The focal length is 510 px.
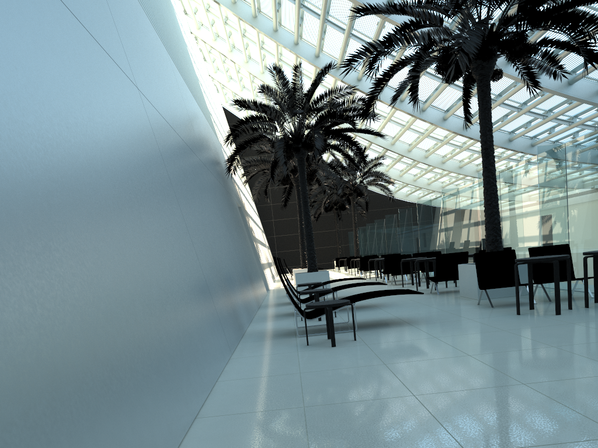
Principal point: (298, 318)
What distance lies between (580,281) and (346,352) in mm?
5695

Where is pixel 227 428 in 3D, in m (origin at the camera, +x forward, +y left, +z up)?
(3.45, 0.48, -0.74)

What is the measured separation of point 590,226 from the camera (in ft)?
28.2

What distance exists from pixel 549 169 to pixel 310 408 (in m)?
7.73

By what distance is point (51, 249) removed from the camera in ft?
7.64

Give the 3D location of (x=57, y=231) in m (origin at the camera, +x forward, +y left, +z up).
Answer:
(2.45, 1.16, 0.42)

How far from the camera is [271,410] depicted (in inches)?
147

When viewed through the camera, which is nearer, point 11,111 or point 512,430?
point 11,111

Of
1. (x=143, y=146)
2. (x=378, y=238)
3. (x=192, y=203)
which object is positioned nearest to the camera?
(x=143, y=146)

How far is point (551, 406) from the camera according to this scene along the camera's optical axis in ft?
10.6

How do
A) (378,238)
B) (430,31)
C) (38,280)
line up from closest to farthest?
(38,280)
(430,31)
(378,238)

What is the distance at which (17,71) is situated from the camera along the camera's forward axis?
2606mm

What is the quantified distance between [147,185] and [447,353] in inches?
131

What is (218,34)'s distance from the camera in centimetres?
2597

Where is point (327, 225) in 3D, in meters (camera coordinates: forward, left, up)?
(39.68, -2.25, 7.27)

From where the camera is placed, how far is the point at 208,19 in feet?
77.7

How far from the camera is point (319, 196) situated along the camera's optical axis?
2748 centimetres

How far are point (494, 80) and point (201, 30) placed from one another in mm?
20773

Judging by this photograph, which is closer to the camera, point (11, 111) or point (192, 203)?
point (11, 111)

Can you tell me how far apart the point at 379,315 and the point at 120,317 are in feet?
20.1

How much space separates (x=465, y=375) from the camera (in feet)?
13.8

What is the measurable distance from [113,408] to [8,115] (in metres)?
1.44

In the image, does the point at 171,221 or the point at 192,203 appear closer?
the point at 171,221
